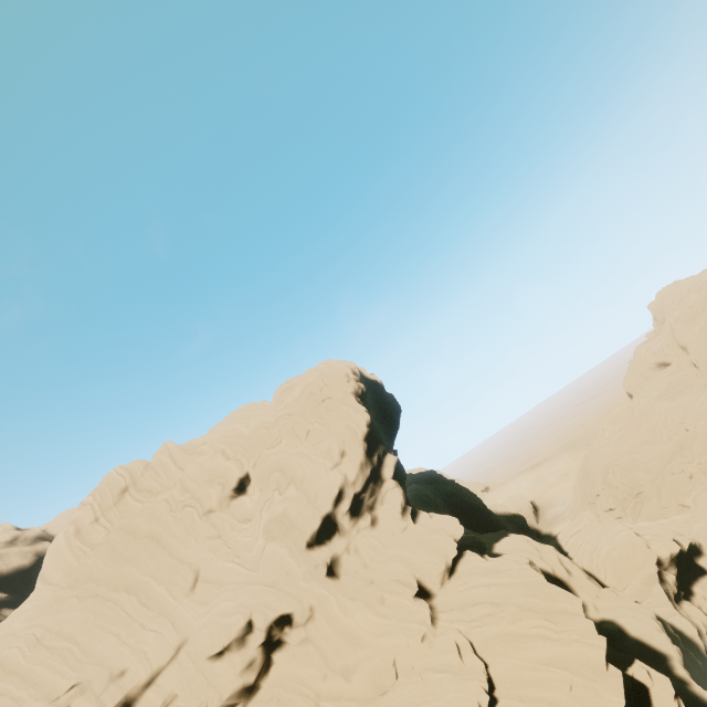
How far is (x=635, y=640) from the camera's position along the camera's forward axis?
2505 centimetres

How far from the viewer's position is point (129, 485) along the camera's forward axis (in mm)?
35906

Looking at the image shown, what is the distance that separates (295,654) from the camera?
22.6 metres

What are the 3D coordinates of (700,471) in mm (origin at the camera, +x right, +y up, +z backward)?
(52273, -17701, -53188)

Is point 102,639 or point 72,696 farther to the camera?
point 102,639

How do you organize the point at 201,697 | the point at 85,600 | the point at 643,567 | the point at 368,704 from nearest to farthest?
the point at 368,704
the point at 201,697
the point at 85,600
the point at 643,567

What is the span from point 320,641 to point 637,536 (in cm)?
3479

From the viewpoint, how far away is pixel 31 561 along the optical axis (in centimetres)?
7544

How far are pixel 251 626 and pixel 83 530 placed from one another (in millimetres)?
20830

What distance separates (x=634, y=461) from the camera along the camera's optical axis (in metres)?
60.4

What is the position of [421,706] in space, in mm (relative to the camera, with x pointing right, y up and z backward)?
(3435, -17847, -17875)

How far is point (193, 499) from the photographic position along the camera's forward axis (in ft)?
103

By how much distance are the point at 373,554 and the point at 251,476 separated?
13.0m

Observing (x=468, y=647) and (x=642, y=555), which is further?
(x=642, y=555)

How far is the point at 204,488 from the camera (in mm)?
31953

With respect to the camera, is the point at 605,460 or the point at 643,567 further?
the point at 605,460

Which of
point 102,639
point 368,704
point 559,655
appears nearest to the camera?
point 559,655

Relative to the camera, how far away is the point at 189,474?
1310 inches

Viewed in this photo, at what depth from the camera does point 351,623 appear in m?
22.4

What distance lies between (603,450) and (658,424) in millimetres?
9604

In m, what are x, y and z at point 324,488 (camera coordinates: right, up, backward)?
(-2.24, -10.37, -27.09)

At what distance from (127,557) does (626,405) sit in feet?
266

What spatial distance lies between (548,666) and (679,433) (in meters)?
60.3
